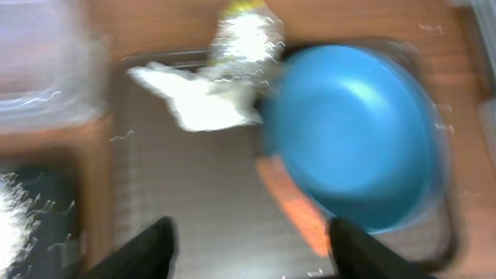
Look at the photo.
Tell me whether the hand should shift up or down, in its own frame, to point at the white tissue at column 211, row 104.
Down.
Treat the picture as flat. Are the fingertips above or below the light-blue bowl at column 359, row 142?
Below.
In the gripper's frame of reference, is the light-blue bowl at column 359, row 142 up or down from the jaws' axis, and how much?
7.3 cm down.
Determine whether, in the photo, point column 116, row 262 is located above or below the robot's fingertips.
Below.
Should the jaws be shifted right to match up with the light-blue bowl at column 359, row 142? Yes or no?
Yes.
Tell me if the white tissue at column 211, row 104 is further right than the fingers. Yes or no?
No.
